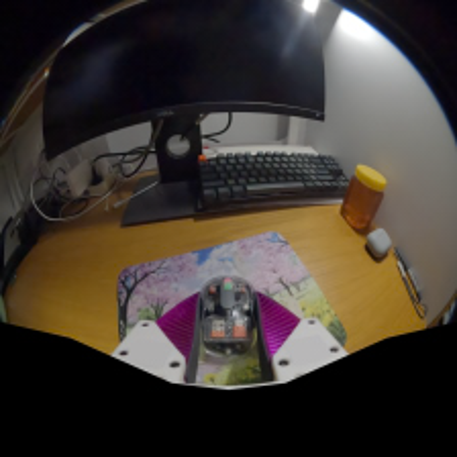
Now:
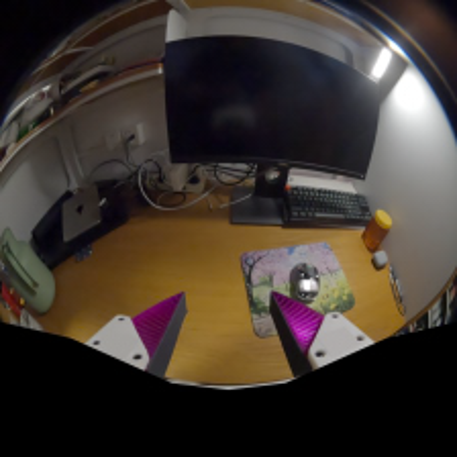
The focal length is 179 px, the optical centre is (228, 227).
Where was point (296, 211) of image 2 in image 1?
[212, 187]
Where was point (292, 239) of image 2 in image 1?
[211, 236]
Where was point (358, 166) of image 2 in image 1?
[305, 97]
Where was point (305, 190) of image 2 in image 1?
[230, 158]
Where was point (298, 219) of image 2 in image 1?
[220, 200]
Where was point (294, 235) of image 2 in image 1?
[215, 229]
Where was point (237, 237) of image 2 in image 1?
[123, 245]
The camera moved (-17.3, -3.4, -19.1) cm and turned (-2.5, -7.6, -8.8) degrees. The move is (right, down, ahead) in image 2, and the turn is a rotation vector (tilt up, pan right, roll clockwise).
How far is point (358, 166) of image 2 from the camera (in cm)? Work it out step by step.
Match in image 1: (305, 97)
Lens distortion: too large to triangulate
Depth ≈ 38.5 cm
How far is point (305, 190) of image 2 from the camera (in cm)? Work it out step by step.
Match in image 1: (230, 158)
Lens distortion: too large to triangulate
Depth ≈ 53.0 cm
